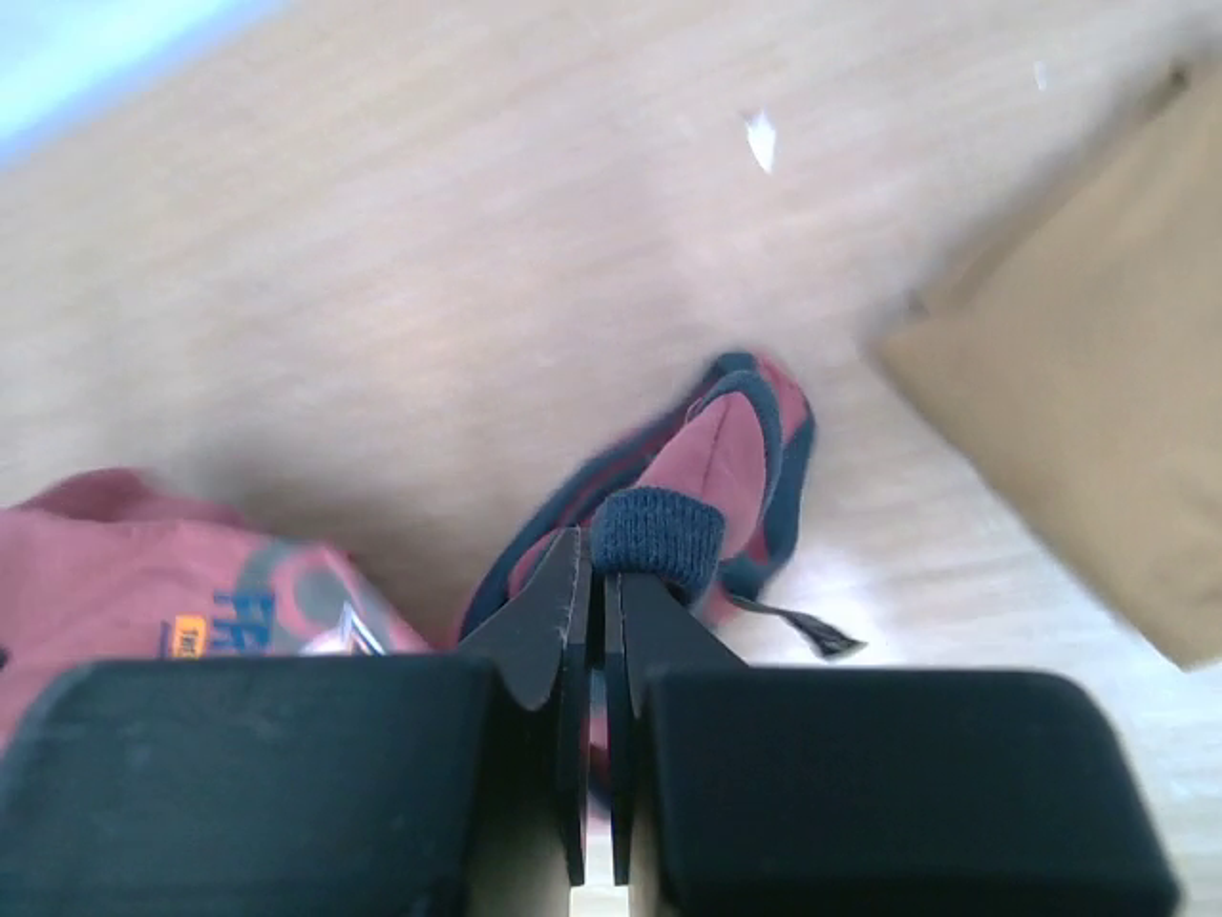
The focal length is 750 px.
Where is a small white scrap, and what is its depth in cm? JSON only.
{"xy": [760, 134], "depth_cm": 34.4}
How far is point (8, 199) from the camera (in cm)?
52.1
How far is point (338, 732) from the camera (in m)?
0.033
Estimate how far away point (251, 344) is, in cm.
45.0
